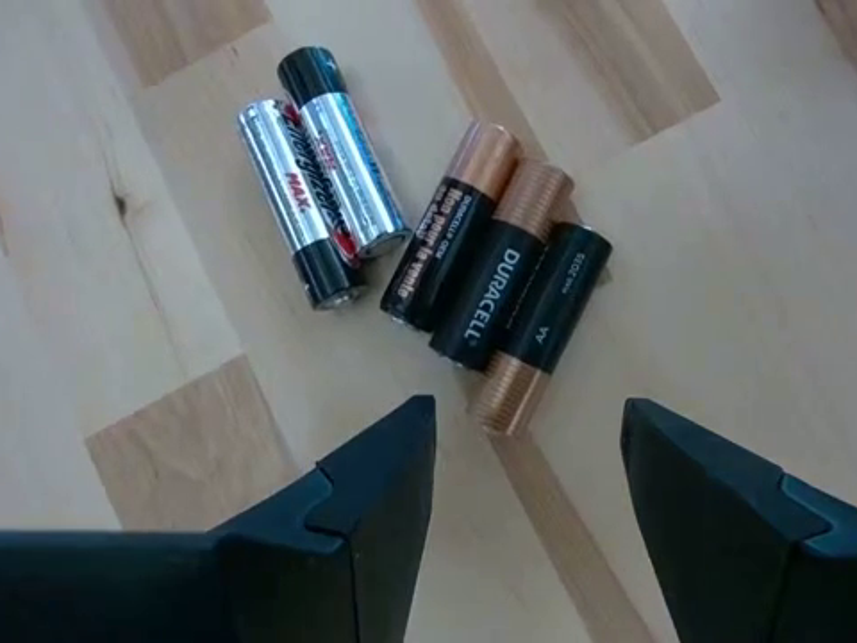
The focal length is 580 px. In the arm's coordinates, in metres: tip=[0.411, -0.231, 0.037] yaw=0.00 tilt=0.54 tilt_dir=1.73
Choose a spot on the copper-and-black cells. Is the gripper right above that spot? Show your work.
Copper-and-black cells: pixel (504, 293)
Where the gripper would land: (537, 428)
Gap right in the picture ~ -0.006 m
Gap up in the picture ~ 0.028 m
Picture right, in the arm's axes = (cos(yaw), sin(yaw)) = (cos(0.00), sin(0.00)) = (1.000, 0.000)
Picture up, in the arm's axes = (-sin(yaw), cos(yaw)) = (0.000, 1.000)
Move = gap right * picture right + gap up * picture up = -0.006 * (1.000, 0.000) + 0.028 * (0.000, 1.000) = (-0.006, 0.028) m
New position = tip + move = (0.411, -0.231) + (-0.006, 0.028) = (0.405, -0.203) m
Length of the move = sqrt((-0.006)**2 + 0.028**2) = 0.029 m
Lined up (within 0.02 m)? 0.029 >= 0.02, so no
